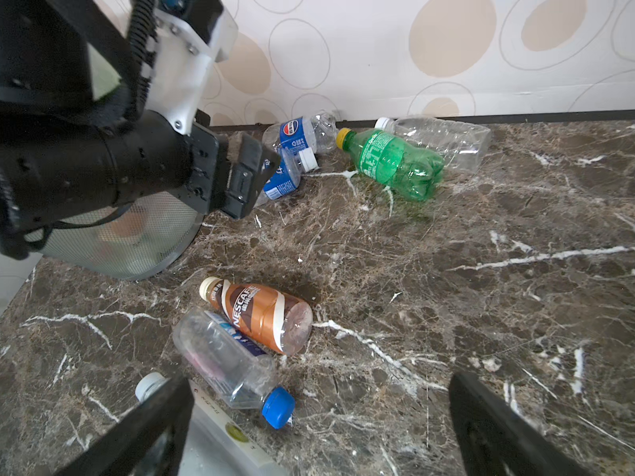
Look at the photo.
Is the brown bottle at (262,315) rightward of where the gripper currently is? nope
The blue-capped bottle at (229,362) - right of the hand or not? nope
